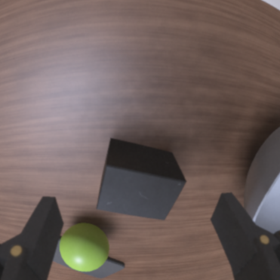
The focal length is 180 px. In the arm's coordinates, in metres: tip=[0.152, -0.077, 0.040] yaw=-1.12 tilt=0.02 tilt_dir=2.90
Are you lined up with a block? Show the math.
Block: at (140, 180)
Where the gripper would land: (138, 184)
Gap right in the picture: about 0.001 m
Gap up in the picture: about 0.003 m
Picture right, in the arm's axes = (cos(yaw), sin(yaw)) = (cos(-1.12), sin(-1.12)) = (0.436, -0.900)
Picture up, in the arm's axes = (-sin(yaw), cos(yaw)) = (0.900, 0.436)
Move = gap right * picture right + gap up * picture up = 0.001 * (0.436, -0.900) + 0.003 * (0.900, 0.436) = (0.003, 0.000) m
Target = tip + move = (0.152, -0.077) + (0.003, 0.000) = (0.155, -0.077) m
Length of the move = sqrt(0.003^2 + 0.000^2) = 0.003 m
Lined up (within 0.02 m)? 0.003 < 0.02, so yes
